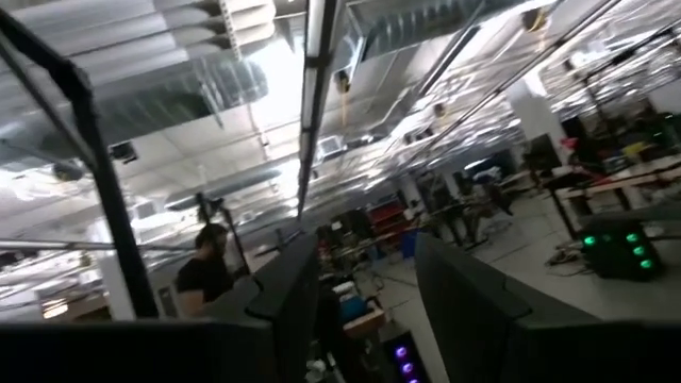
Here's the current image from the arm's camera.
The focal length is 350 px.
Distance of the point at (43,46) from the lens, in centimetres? 64.1 centimetres from the camera.
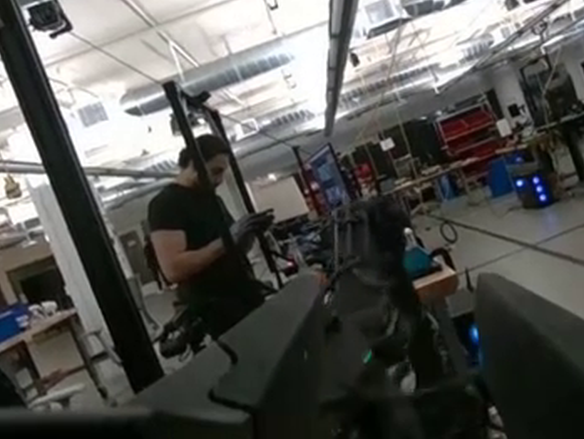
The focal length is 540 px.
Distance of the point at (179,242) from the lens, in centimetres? 207.7 centimetres from the camera.
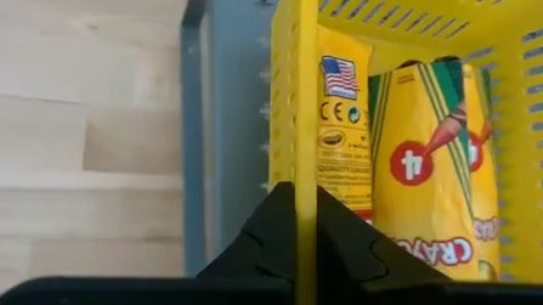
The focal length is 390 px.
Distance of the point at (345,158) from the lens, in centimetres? 14.8 centimetres from the camera.
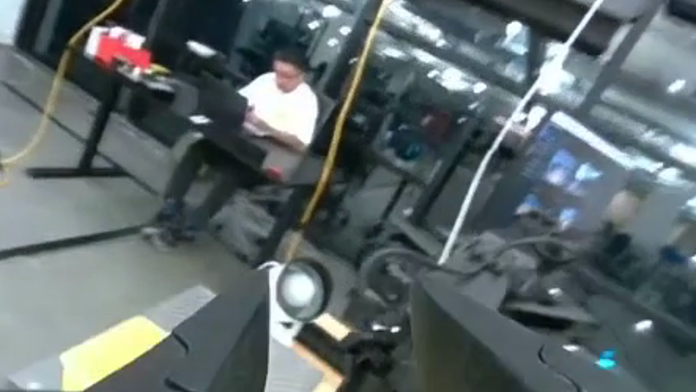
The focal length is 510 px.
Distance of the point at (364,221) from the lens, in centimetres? 288.5 centimetres from the camera.
